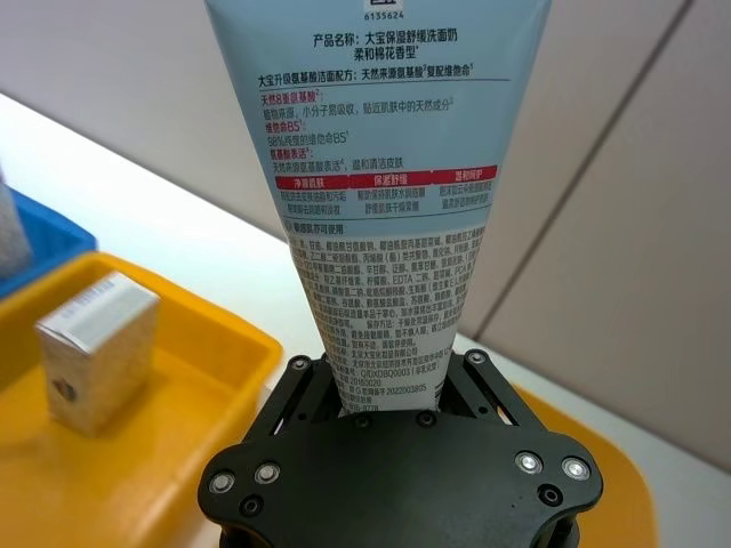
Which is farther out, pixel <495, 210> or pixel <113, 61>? pixel <113, 61>
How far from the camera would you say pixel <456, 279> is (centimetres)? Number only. 10.3
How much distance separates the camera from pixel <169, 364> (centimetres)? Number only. 36.7
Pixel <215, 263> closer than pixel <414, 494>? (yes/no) No.
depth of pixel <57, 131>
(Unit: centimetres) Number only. 60.9
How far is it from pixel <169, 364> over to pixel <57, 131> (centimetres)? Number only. 44.7
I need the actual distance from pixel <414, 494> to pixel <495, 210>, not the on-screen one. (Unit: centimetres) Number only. 35.9
